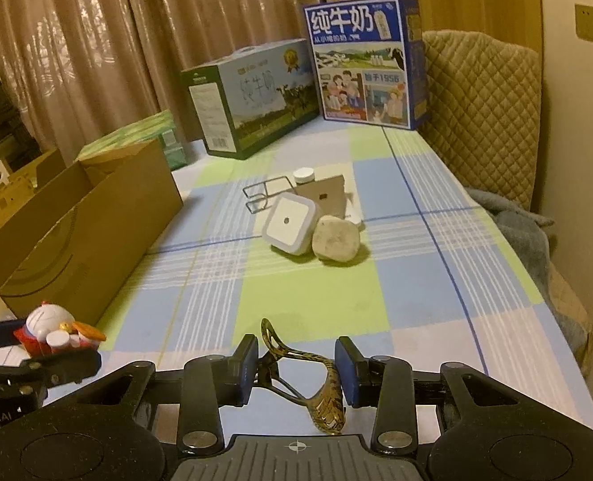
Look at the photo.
Question: The spot at pixel 386,33 — depth?
Answer: Around 526 millimeters.

Question: How far does the spot at pixel 234,386 lie from the point of view of this shot?
Answer: Around 91 millimeters.

Question: How far would I have to move to get from the spot at pixel 436,253 to the spot at pixel 118,162 in a straight line?
Answer: Around 512 millimeters.

Question: Who's farther from the camera here, the spot at pixel 578,255 or the spot at pixel 118,162?
Answer: The spot at pixel 578,255.

Question: Say the depth of the spot at pixel 418,193.
Answer: Around 448 millimeters.

